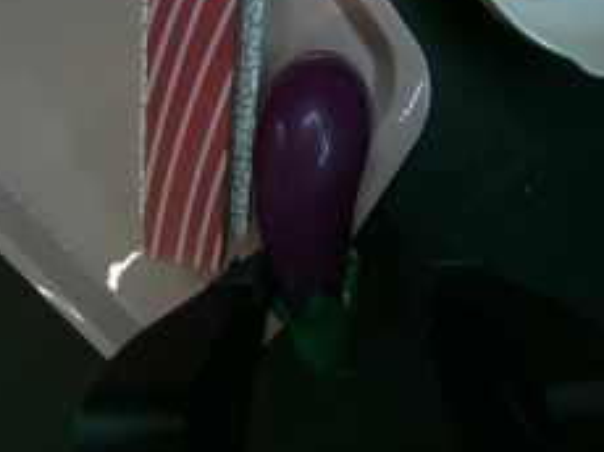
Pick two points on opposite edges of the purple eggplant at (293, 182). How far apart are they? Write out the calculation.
True size ~ 3.2 cm
Endpoints: (253, 177), (354, 190)
Size in pixels = sqrt((354 - 253)**2 + (190 - 177)**2) = 102 px
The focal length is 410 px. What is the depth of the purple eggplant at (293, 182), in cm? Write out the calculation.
Distance = focal length * true size / size in pixels = 410 * 3.2 / 102 = 12.9 cm
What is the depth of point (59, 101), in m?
0.16
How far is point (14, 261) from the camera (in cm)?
16.0
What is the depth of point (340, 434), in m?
0.19
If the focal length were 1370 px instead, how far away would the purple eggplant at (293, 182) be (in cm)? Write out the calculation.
Distance = focal length * true size / size in pixels = 1370 * 3.2 / 102 = 43.0 cm
